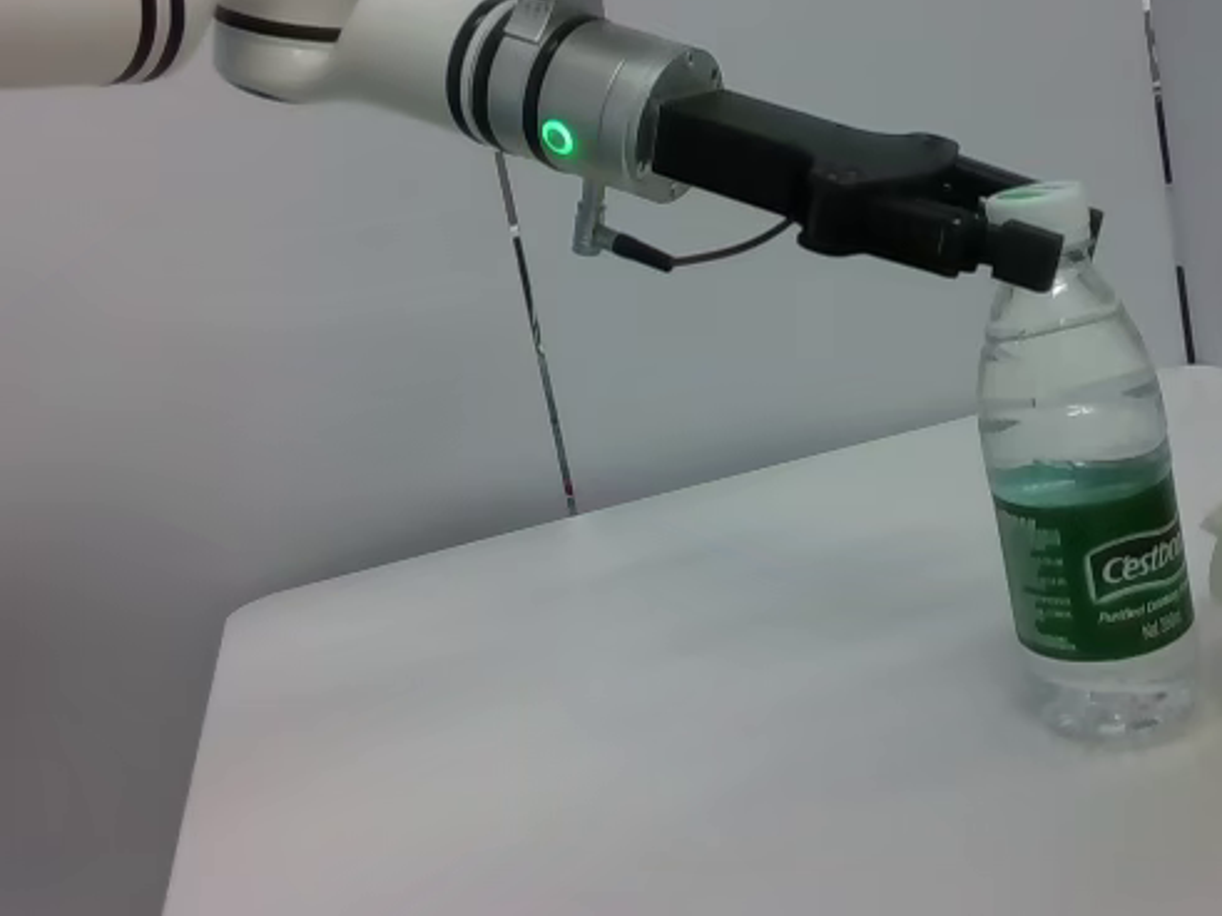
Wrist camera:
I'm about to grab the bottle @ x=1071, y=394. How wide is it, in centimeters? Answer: 6.1
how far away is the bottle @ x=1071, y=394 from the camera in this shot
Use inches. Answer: 19.2
